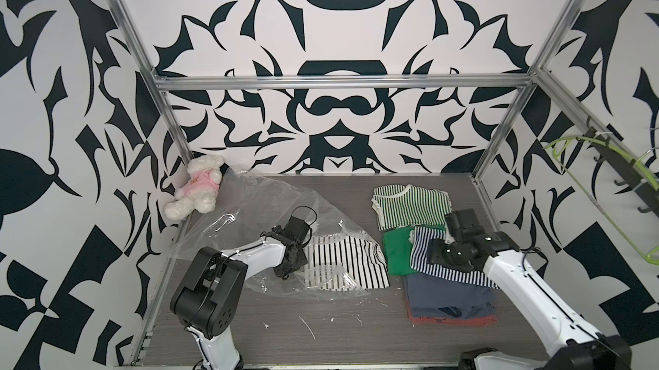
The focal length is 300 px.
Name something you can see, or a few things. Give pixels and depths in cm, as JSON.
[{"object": "red folded t-shirt", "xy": [488, 321], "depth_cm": 83.0}]
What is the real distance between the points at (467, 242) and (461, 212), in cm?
7.4
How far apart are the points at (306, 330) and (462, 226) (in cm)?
51.3
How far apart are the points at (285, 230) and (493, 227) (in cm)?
79.1
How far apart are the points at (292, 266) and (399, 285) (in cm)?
34.1
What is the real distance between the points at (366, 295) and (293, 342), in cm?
24.8
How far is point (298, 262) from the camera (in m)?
0.872
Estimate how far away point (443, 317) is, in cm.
83.8
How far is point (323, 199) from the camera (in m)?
1.074
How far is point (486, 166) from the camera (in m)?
1.211
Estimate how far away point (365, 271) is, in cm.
94.8
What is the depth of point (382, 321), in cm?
85.6
